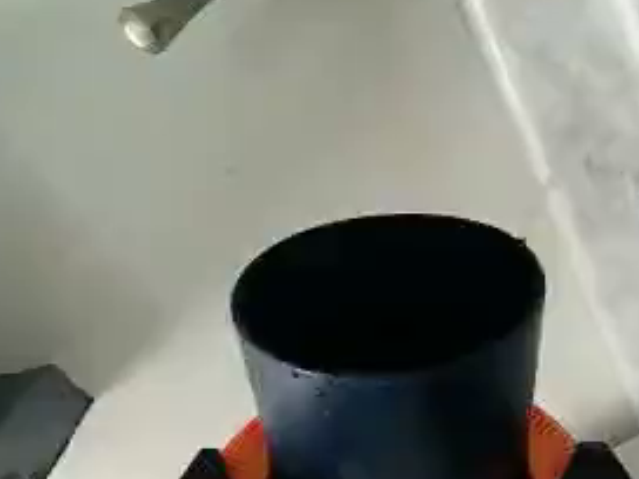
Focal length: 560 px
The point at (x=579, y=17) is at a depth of 397 mm.
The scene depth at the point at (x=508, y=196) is 463 mm.
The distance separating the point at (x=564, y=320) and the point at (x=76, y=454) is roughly 472 mm.
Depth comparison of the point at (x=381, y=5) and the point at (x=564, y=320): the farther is the point at (x=564, y=320).
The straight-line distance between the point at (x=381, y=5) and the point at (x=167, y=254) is 248 mm.
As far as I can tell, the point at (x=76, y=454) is 530 mm from the camera.
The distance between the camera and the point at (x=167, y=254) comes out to 476 mm.
